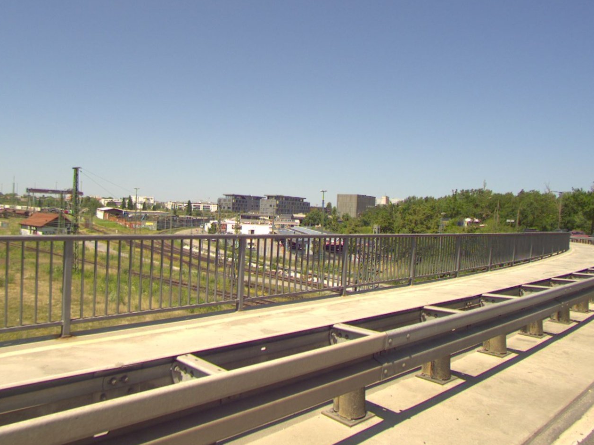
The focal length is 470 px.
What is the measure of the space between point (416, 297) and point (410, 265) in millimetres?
1558

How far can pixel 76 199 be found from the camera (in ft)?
190

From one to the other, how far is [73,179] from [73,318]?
26875 millimetres

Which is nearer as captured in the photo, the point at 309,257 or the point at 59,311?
the point at 309,257

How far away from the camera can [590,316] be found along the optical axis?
7.78 meters

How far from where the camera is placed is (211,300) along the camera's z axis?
145ft

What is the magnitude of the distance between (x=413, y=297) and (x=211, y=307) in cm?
3714

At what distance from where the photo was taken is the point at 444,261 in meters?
10.9

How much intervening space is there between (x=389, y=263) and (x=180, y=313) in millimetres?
34836

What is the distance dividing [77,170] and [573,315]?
60595 mm

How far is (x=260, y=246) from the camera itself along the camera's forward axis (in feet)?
20.9

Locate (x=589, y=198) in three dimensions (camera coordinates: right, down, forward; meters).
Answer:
(43.91, -3.59, 78.62)

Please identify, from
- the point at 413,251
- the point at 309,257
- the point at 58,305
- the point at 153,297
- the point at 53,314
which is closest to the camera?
the point at 309,257

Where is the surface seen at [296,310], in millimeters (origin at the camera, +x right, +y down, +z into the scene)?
(-161, 8449, 47432)

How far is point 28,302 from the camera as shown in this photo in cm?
4167

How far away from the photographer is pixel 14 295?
44.1 meters

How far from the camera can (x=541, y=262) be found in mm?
16610

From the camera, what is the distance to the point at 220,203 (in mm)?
78808

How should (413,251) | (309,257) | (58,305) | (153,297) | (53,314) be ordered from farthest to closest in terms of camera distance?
(153,297) → (58,305) → (53,314) → (413,251) → (309,257)

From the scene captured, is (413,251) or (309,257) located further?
(413,251)

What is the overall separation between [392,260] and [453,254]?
9.45 feet

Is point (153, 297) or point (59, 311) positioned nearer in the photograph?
point (59, 311)

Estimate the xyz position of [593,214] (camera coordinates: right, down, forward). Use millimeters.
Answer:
(45565, -1159, 80596)
